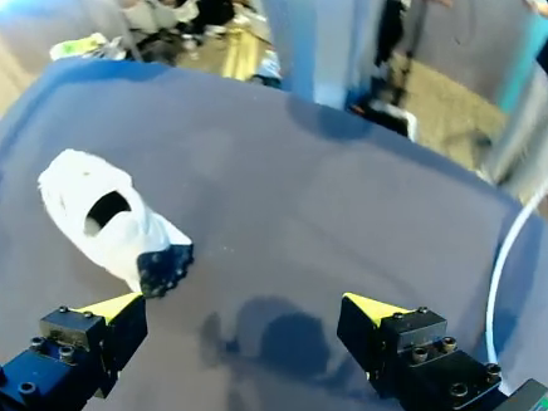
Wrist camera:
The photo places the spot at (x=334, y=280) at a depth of 285 mm.
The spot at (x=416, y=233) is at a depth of 306 mm.
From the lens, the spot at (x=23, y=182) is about 377 mm away.
